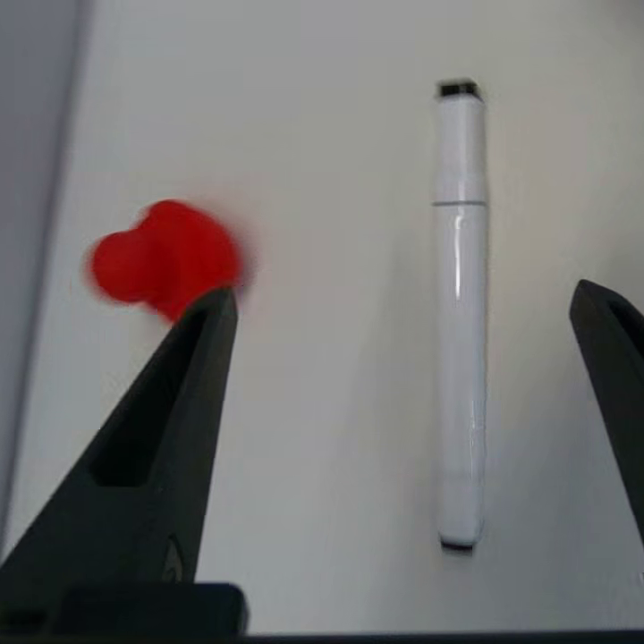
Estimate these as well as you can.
the black marker seen at [461, 313] overall length = 17 cm
the black marker seen at [461, 313] observed depth = 20 cm
